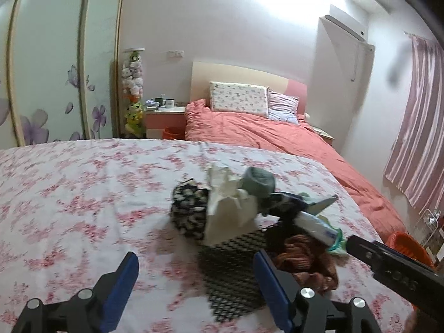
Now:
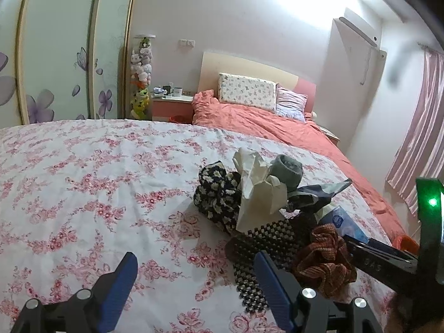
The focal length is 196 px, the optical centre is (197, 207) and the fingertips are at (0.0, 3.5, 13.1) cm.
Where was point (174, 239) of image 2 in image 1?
[150, 254]
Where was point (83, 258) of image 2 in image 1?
[71, 274]
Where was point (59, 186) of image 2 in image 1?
[51, 209]
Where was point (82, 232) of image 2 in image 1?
[71, 250]
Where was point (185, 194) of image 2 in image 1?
[164, 211]
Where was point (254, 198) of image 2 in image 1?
[219, 214]
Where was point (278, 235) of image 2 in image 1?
[248, 247]
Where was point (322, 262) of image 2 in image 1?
[293, 272]
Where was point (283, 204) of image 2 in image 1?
[253, 216]
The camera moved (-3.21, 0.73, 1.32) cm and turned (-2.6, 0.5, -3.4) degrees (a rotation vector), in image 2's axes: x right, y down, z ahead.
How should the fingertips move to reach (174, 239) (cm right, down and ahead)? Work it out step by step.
Match in image 1: (150, 254)
Lens distortion: small
Corrected for the turn = (150, 254) rotated by (2.6, -0.5, 3.4) degrees = (146, 242)
Shift in x = 146 - 174 = -28 px
Pixels from centre = 146 - 197 = -51 px
Depth = (focal length * move right - pixels from centre * move ahead) / shift = (196 * (-3.21) - (-51) * 1.32) / (-28) = (-629.16 - (-67.32)) / (-28) = -561.84 / (-28) = 20.1 cm
Right of the camera = (x - centre x) * depth / focal length = (174 - 197) * 20.1 / 196 = -2.4 cm
Down from the camera = (y - centre y) * depth / focal length = (239 - 207) * 20.1 / 196 = 3.3 cm
Offset = (right, down, depth) - fingertips = (-2.4, 3.3, 20.1) - (0.0, 3.5, 13.1) = (-2.4, -0.2, 7.0) cm
If I closed now, would that point be between the fingertips? no
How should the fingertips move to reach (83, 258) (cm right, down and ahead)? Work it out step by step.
Match in image 1: (71, 274)
Lens distortion: too large to triangulate
Estimated depth ≈ 15.7 cm
Right of the camera ≈ -10.7 cm
Down from the camera ≈ 4.9 cm
Offset = (right, down, depth) - fingertips = (-10.7, 4.9, 15.7) - (0.0, 3.5, 13.1) = (-10.7, 1.4, 2.6) cm
If I closed now, would that point be between the fingertips? no
